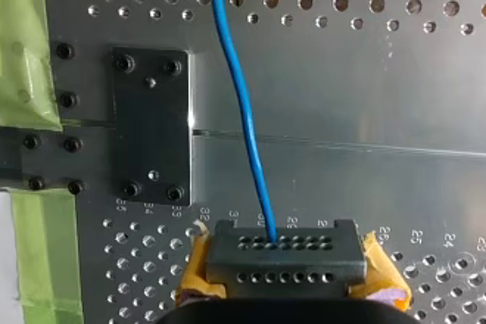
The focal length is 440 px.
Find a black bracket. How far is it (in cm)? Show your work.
Location: (150, 69)
Edges: (149, 49), (154, 202)
Apparent span = sqrt((154 - 149)**2 + (202 - 49)**2) = 153 px
Physical span ~ 9.8 cm
Depth = focal length * physical span / apparent span = 440 * 9.8 / 153 = 28.2 cm
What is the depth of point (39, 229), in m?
0.324
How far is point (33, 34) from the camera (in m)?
0.280
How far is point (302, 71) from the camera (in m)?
0.264
